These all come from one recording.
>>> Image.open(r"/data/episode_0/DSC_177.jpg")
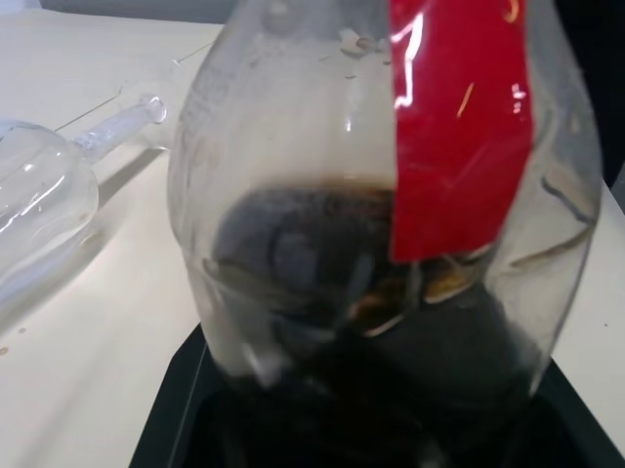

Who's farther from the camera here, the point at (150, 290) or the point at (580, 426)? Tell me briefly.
I'd go with the point at (150, 290).
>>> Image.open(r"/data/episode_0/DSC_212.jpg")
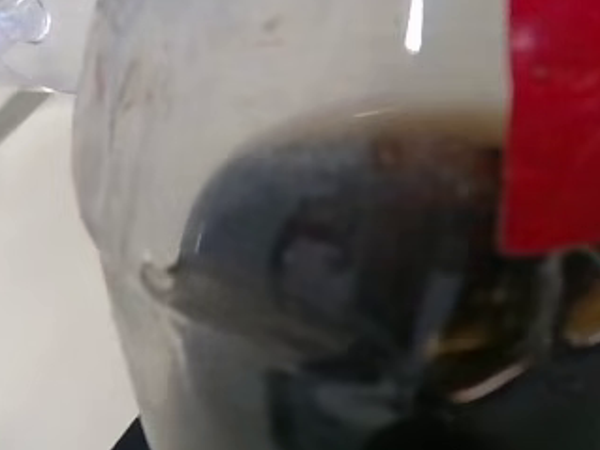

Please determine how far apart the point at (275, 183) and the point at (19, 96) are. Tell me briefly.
My estimate is 19.8 cm.
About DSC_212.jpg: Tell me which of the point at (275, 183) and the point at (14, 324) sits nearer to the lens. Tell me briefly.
Looks like the point at (275, 183).
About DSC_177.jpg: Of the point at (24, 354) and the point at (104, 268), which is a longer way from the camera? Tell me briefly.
The point at (104, 268) sits farther back.
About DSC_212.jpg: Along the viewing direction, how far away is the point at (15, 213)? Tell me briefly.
It's about 23.2 cm away.
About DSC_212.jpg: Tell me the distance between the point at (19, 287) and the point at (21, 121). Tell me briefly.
About 9.1 cm apart.
